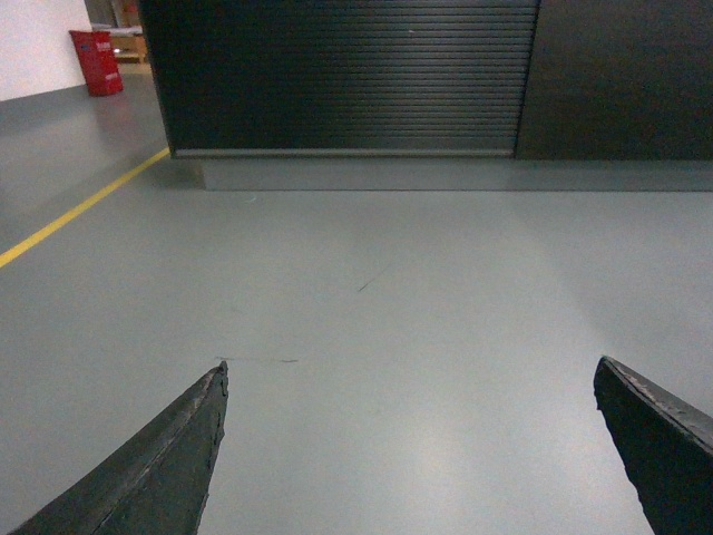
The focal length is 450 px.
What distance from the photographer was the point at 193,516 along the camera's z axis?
0.083 meters

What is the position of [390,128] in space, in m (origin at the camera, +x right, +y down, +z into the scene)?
(0.090, -0.540, 1.635)

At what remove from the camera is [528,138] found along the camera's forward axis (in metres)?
1.615

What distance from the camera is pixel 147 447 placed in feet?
0.245

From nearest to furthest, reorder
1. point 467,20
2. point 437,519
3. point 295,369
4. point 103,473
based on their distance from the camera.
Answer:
point 103,473
point 437,519
point 295,369
point 467,20

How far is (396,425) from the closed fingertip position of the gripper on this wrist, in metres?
0.760

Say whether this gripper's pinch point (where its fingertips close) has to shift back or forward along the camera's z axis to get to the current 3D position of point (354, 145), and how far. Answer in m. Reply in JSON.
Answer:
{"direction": "forward", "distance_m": 1.571}

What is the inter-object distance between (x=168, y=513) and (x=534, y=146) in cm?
175.8

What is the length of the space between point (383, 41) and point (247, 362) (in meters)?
1.147

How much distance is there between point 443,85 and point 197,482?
165.6cm

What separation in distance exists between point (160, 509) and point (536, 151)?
5.803 feet

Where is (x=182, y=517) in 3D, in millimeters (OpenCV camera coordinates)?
(-34, 44, 82)

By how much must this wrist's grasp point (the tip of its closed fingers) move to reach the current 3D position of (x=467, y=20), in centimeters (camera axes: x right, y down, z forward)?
(32.0, -85.3, 134.7)

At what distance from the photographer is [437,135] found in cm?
164.2

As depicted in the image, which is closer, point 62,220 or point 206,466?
point 206,466

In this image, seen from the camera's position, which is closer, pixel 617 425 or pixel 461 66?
pixel 617 425

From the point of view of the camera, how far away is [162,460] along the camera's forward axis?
73 mm

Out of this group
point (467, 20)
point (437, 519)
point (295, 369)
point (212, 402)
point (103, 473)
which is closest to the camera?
point (103, 473)

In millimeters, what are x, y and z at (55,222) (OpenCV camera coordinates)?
(-1110, -193, 1593)

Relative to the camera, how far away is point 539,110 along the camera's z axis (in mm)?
1565

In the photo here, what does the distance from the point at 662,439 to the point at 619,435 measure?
1.1 centimetres

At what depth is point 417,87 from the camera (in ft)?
5.115

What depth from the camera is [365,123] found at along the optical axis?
162.9cm

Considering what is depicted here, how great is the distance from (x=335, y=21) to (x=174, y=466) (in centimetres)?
164.1

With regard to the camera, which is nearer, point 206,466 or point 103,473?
point 103,473

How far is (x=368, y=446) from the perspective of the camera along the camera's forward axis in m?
0.778

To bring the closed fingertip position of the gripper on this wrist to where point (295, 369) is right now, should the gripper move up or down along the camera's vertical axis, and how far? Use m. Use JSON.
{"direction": "down", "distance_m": 0.174}
